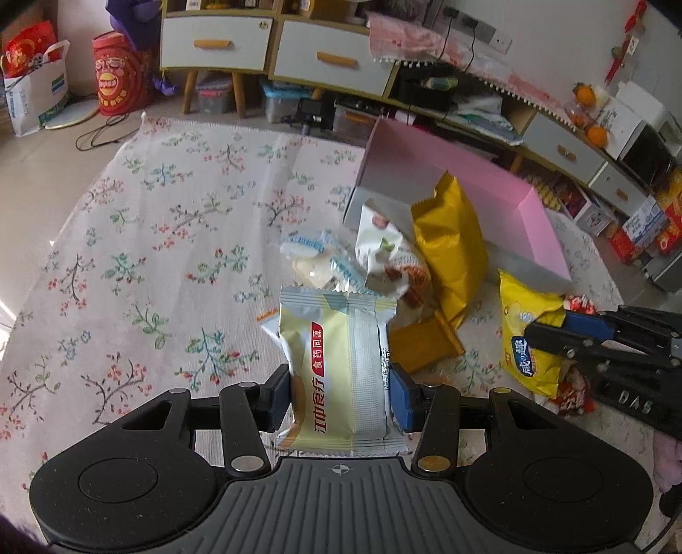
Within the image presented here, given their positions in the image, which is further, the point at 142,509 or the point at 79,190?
the point at 79,190

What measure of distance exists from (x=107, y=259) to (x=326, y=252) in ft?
0.615

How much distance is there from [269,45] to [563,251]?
0.944 meters

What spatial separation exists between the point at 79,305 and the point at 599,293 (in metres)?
0.634

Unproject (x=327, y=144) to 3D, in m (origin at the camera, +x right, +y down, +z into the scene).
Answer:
(-0.020, -0.194, 0.381)

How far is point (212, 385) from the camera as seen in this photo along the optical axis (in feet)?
0.614

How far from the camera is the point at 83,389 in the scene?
0.154 metres

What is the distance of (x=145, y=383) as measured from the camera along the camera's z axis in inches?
6.81

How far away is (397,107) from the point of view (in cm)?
94.9

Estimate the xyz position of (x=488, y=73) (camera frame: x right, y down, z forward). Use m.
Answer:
(0.488, -0.739, 0.791)

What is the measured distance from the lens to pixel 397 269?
0.217 metres

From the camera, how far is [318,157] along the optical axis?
14.08 inches

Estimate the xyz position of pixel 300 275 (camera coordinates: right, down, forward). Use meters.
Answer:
(-0.033, -0.015, 0.249)

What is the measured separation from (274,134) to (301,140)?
0.037m

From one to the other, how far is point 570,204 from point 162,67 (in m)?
1.844

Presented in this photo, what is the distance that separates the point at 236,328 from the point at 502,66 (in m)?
1.201

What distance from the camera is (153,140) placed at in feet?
1.021

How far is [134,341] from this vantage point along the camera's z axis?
186 mm

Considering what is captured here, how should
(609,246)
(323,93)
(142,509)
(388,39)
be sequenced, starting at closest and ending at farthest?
(142,509) < (388,39) < (323,93) < (609,246)

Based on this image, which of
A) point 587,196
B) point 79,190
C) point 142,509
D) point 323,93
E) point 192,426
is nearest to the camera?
point 142,509

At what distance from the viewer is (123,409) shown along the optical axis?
0.520 feet

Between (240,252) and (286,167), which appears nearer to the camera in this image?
(240,252)

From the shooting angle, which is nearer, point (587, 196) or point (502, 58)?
point (502, 58)
